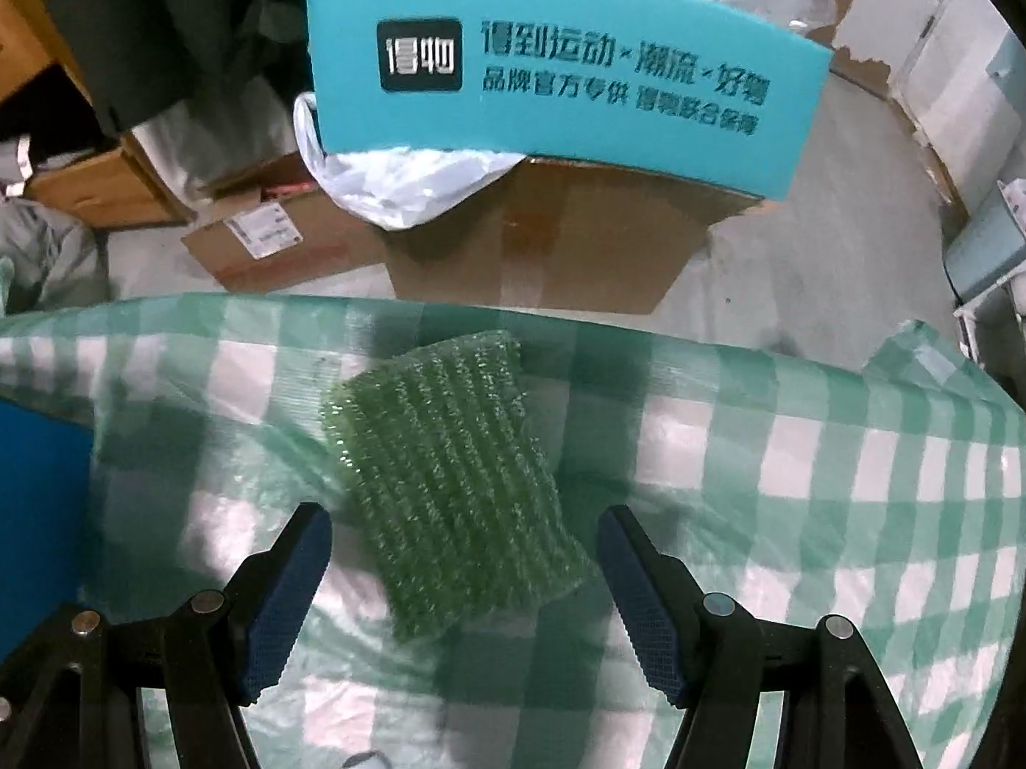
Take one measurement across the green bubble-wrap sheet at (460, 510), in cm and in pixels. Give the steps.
Actual size ≈ 10.0 cm
Opposite edges: (406, 353), (496, 613)
Size in the image = √((496 - 406)² + (613 - 353)²) = 275 px
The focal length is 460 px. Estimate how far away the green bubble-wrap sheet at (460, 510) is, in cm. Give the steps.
Distance from the camera = focal length × actual size / size in the image = 460 × 10.0 / 275 = 16.7 cm
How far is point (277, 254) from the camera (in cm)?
54.3
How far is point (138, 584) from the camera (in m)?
0.155
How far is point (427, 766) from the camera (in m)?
0.146
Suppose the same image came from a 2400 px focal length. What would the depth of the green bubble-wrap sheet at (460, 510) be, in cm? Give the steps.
Distance from the camera = focal length × actual size / size in the image = 2400 × 10.0 / 275 = 87.3 cm
